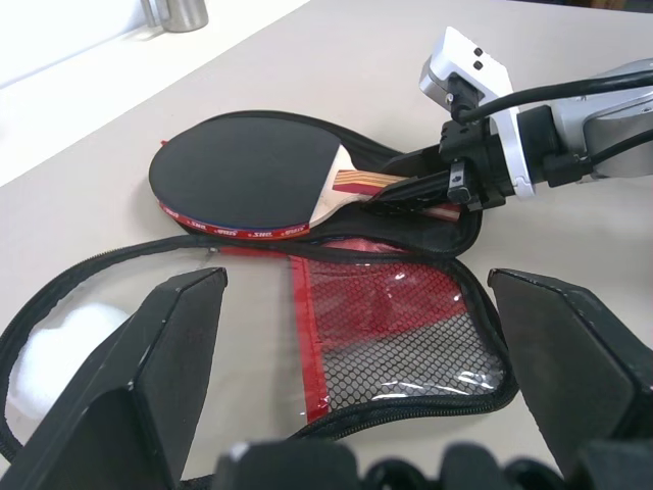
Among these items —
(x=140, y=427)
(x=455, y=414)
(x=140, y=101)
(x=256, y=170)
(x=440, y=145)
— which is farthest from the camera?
(x=140, y=101)

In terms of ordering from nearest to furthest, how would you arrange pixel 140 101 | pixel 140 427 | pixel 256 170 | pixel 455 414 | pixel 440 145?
1. pixel 140 427
2. pixel 455 414
3. pixel 440 145
4. pixel 256 170
5. pixel 140 101

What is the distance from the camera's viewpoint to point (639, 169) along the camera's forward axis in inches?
8.69

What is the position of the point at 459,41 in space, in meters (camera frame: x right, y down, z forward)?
(0.079, -0.124, 0.235)

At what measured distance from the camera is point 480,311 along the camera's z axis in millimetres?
242

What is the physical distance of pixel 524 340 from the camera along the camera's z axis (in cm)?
8.8

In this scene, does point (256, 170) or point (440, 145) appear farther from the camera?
point (256, 170)

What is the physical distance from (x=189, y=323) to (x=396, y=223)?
0.234m

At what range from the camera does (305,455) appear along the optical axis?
0.047m

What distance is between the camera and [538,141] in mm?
235

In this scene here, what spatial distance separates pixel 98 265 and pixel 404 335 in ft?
0.708

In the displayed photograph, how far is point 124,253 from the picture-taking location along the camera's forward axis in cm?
29.0

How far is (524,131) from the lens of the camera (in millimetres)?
236

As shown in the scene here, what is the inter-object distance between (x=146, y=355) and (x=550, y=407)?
0.075 meters

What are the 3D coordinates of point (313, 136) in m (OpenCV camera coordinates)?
(-0.012, -0.107, 0.377)

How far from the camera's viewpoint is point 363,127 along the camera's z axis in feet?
1.321

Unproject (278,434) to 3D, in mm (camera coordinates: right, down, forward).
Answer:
(-25, 96, 207)

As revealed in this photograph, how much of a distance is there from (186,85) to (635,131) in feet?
1.571

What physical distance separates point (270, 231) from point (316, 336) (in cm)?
9.0

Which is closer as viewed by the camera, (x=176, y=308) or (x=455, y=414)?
(x=176, y=308)

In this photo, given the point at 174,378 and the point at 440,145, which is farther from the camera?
the point at 440,145

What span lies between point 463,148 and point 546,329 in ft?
0.626

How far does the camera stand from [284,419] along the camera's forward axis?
212 millimetres
